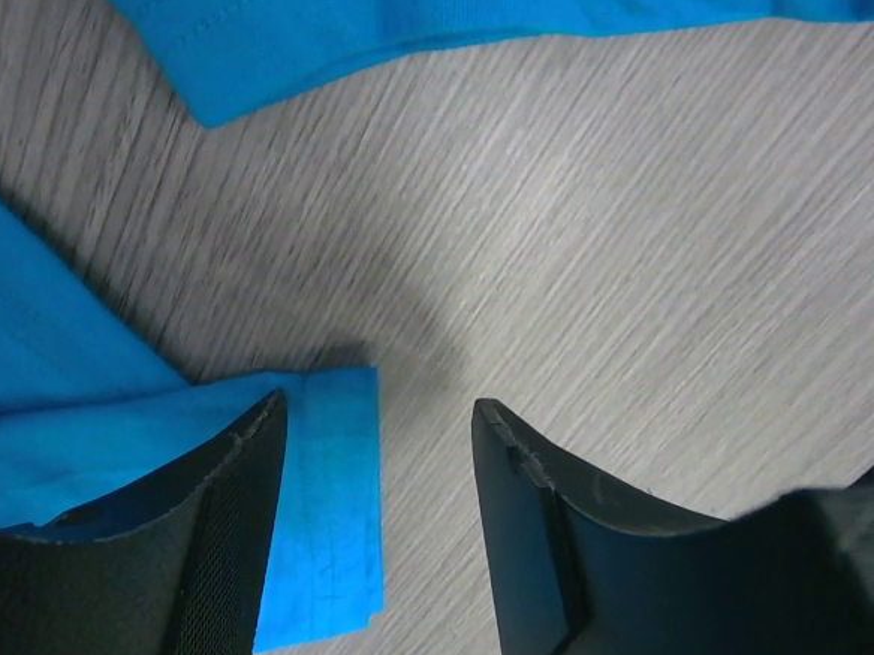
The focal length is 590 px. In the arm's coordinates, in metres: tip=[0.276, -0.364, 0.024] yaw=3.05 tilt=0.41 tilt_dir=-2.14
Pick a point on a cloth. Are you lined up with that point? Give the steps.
Cloth: pixel (47, 407)
Spot straight below the gripper: (378, 391)
Offset right in the image ≈ -0.080 m
Offset up in the image ≈ 0.006 m (as if seen from straight overhead; perspective puts the point's pixel below the landing spot)
Image right, in the arm's axes = (cos(yaw), sin(yaw)) = (cos(3.05), sin(3.05)) = (-0.996, 0.091)
Image up, in the arm's axes = (-sin(yaw), cos(yaw)) = (-0.091, -0.996)
Move = offset right * image right + offset up * image up = -0.080 * (-0.996, 0.091) + 0.006 * (-0.091, -0.996) = (0.079, -0.013) m
Goal = tip + move = (0.276, -0.364) + (0.079, -0.013) = (0.355, -0.377) m
Length of the move = sqrt(0.079^2 + (-0.013)^2) = 0.080 m
Lined up (within 0.02 m)? 0.080 >= 0.02, so no
